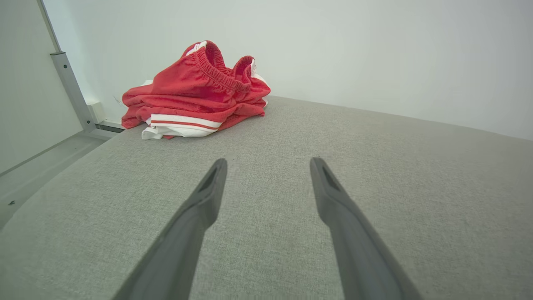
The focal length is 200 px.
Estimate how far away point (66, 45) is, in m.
0.727
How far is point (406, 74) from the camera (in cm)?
57.6
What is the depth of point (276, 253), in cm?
18.8
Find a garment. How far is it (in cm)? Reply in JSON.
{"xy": [202, 96], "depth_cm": 29.4}
